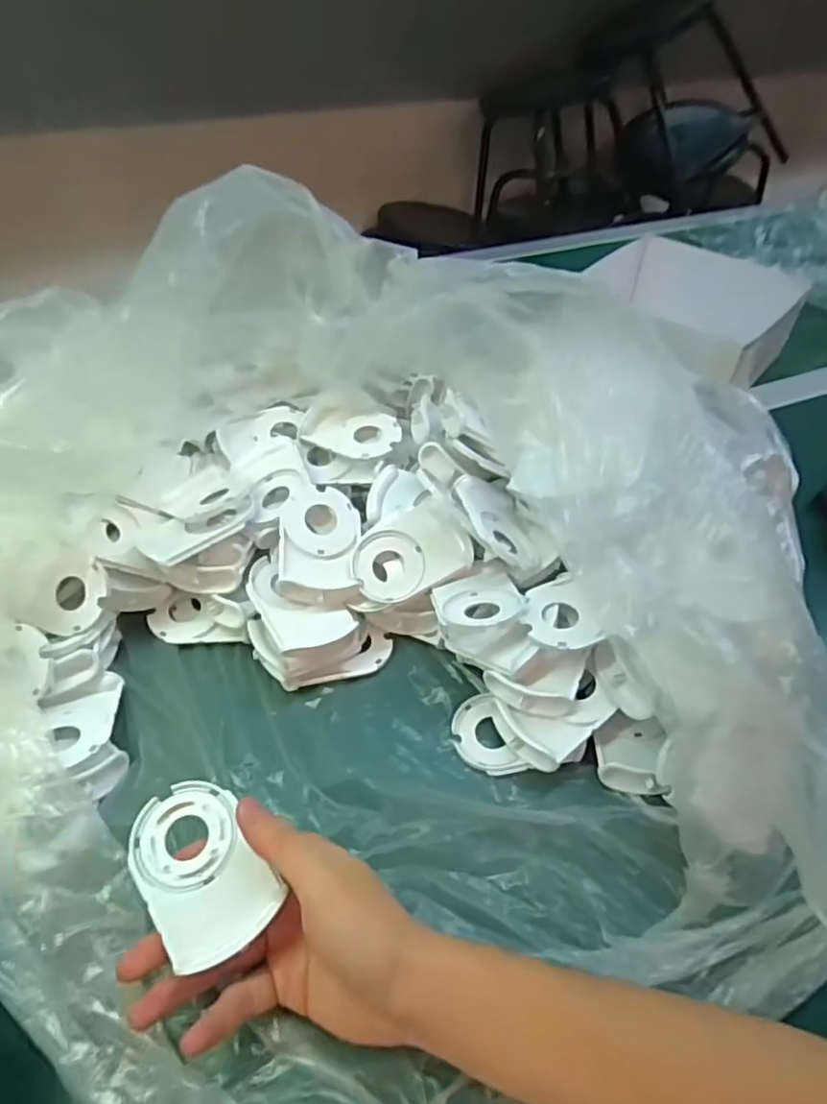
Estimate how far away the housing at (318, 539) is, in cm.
46.9
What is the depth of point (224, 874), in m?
0.318
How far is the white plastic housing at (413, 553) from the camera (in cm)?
47.1
